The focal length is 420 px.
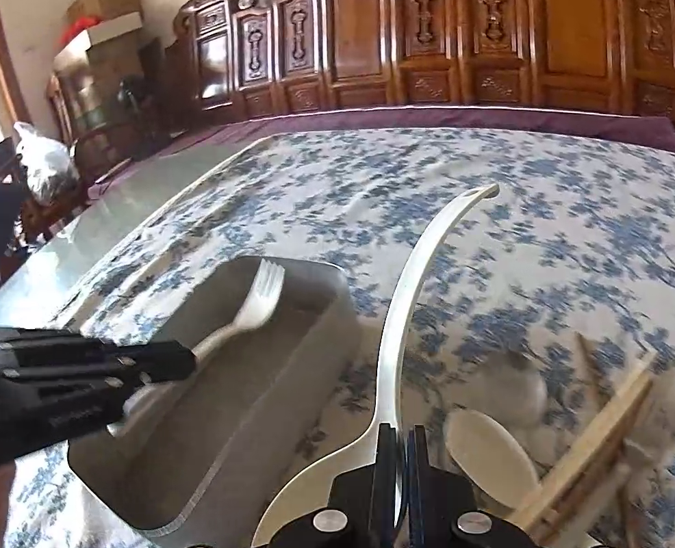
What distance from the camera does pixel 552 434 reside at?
7.98 inches

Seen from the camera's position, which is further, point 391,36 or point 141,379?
point 391,36

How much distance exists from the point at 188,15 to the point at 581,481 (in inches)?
83.86

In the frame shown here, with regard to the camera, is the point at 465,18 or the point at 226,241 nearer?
the point at 226,241

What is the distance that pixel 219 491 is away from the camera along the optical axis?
18.0 cm

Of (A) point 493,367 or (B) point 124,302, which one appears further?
(B) point 124,302

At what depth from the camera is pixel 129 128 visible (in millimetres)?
1709

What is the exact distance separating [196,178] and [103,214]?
0.763 ft

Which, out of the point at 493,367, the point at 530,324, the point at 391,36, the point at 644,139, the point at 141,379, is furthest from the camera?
the point at 391,36

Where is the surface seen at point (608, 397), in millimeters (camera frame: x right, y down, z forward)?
(163, 72, 209)

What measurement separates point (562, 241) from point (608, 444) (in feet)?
0.689

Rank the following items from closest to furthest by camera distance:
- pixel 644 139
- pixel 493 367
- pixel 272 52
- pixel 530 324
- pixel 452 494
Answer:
1. pixel 452 494
2. pixel 493 367
3. pixel 530 324
4. pixel 644 139
5. pixel 272 52

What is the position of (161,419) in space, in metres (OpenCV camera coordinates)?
(-0.135, 0.102, 0.283)

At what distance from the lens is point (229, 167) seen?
0.726 m

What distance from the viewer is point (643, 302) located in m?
0.262

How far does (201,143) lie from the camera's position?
1527mm

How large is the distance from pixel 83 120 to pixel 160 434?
1.972m

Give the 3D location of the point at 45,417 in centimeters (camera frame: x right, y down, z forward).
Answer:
(-11.4, 4.8, 12.5)

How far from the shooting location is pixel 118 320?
1.374 ft

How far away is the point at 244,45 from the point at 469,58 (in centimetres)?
92.5

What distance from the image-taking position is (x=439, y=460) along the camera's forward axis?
0.213 m

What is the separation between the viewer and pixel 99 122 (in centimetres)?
168.4

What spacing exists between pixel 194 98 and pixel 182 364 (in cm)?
189.9
